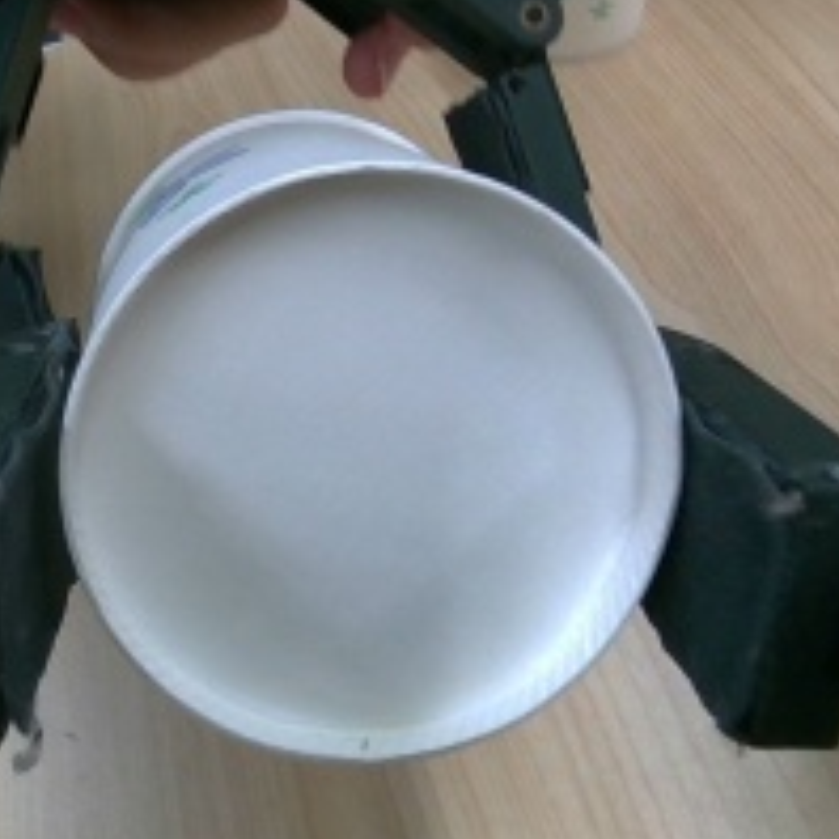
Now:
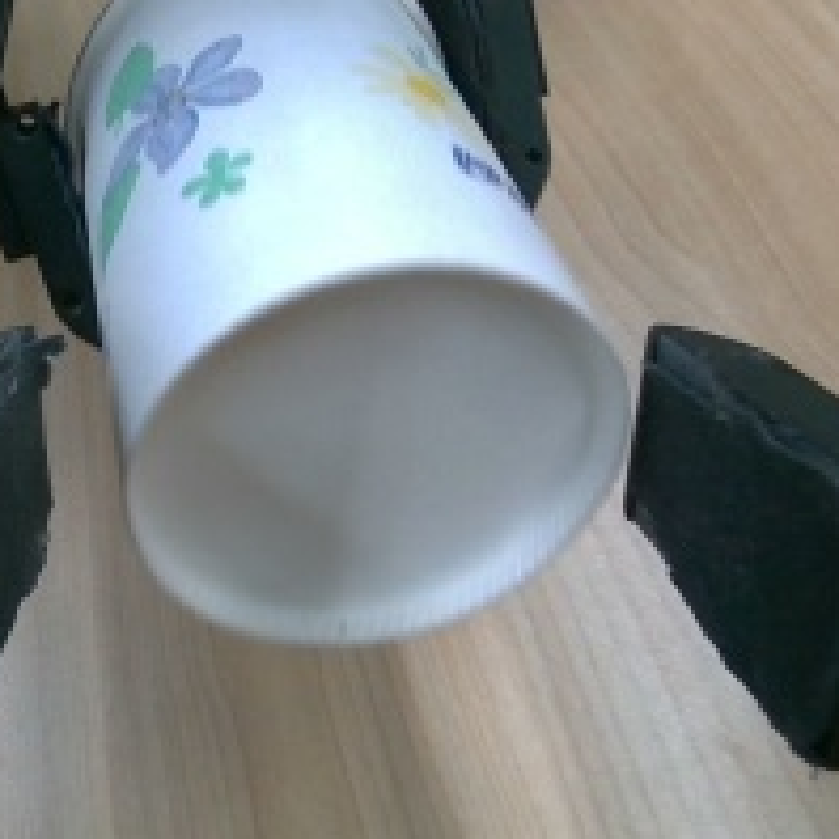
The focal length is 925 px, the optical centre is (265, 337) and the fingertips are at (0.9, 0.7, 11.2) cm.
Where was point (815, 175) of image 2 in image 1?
[791, 227]
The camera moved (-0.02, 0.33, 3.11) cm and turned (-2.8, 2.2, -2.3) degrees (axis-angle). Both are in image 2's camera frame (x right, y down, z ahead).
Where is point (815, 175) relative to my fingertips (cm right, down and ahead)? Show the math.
Same point in image 1: (791, 227)
Lens distortion: small
Corrected for the turn = (791, 227) rotated by (2.8, -2.2, 2.3) degrees = (753, 204)
Parallax in x = 753 − 815 = -62 px
Pixels from centre = 753 − 265 = 488 px
Depth = (focal length × move right − pixels from centre × move ahead) ÷ parallax = (925 × (-0.02) − 488 × 3.11) ÷ (-62) = (-18.5 − 1517.68) ÷ (-62) = -1536.18 ÷ (-62) = 24.8 cm
Right of the camera ≈ 14.9 cm
Down from the camera ≈ -4.4 cm
From the fingertips = (right, down, depth) − fingertips = (14.9, -4.4, 24.8) − (0.9, 0.7, 11.2) = (14.0, -5.1, 13.6) cm
Between the fingers? no
